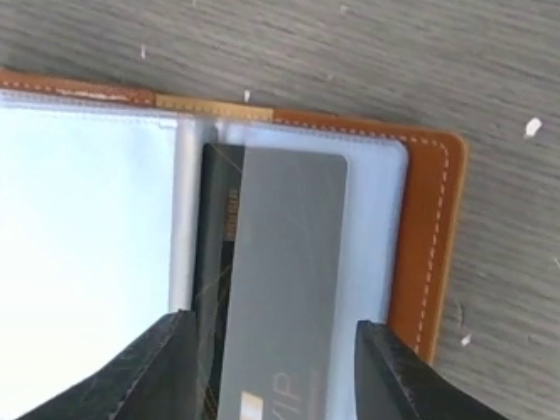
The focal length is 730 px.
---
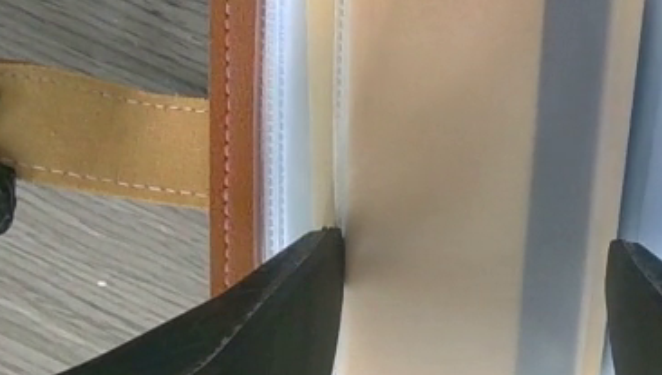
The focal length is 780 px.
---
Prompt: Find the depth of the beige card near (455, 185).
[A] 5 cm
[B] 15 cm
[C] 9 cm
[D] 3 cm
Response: [B] 15 cm

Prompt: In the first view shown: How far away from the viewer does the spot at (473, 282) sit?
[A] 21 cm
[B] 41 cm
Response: [A] 21 cm

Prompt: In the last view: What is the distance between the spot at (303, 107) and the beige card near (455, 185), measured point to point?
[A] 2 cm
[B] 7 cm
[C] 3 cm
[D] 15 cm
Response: [C] 3 cm

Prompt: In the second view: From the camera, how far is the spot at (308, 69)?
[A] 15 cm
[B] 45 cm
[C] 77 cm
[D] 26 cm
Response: [A] 15 cm

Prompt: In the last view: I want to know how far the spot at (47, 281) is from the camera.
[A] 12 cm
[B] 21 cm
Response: [B] 21 cm

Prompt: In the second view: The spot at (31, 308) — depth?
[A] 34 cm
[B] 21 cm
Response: [B] 21 cm

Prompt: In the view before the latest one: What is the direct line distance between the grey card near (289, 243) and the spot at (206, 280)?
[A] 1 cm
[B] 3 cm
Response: [B] 3 cm

